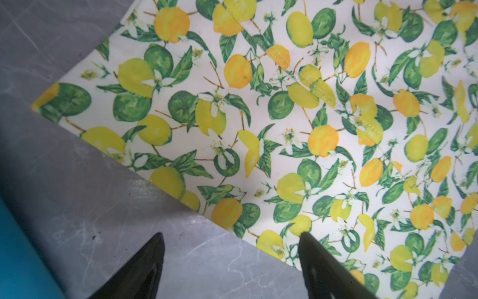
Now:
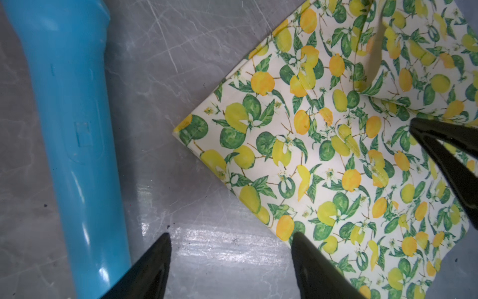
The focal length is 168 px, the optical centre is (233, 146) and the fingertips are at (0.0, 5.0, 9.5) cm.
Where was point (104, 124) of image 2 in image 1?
out of view
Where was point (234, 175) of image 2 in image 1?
[140, 156]
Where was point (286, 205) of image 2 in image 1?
[229, 185]
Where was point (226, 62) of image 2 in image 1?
[101, 13]
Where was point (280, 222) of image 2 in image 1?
[218, 207]
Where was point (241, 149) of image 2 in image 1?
[148, 120]
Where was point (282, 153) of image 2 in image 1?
[212, 117]
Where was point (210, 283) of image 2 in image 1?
[165, 285]
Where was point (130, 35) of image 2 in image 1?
out of view
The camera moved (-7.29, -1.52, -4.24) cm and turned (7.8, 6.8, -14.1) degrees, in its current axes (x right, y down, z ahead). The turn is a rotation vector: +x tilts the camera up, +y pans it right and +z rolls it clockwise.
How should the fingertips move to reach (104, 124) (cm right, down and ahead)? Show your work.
In image 1: out of view, so can't triangulate
Estimated depth ≈ 10.9 cm
Right of the camera = (x - centre x) * depth / focal length = (104 - 233) * 10.9 / 168 = -8.4 cm
Down from the camera = (y - centre y) * depth / focal length = (124 - 146) * 10.9 / 168 = -1.4 cm
From the fingertips = (right, down, depth) - fingertips = (-8.4, -1.4, 10.9) - (0.0, 5.0, 9.5) = (-8.4, -6.4, 1.4) cm
Would closing now pinch that exact spot? no
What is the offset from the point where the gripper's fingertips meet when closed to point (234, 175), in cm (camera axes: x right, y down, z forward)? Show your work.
In image 1: (140, 156)
Lens distortion: small
With the camera's turn undone = (140, 156) rotated by (-7.8, -6.8, 14.1) degrees = (109, 153)
Shift in x = 109 - 234 = -125 px
Pixels from centre = 109 - 233 = -124 px
Depth = (focal length * move right - pixels from centre * move ahead) / shift = (168 * (-7.29) - (-124) * (-4.24)) / (-125) = (-1224.72 - 525.76) / (-125) = -1750.48 / (-125) = 14.0 cm
Right of the camera = (x - centre x) * depth / focal length = (234 - 233) * 14.0 / 168 = 0.1 cm
Down from the camera = (y - centre y) * depth / focal length = (175 - 146) * 14.0 / 168 = 2.4 cm
From the fingertips = (right, down, depth) - fingertips = (0.1, 2.4, 14.0) - (0.0, 5.0, 9.5) = (0.1, -2.6, 4.5) cm
Would closing now pinch that exact spot? no
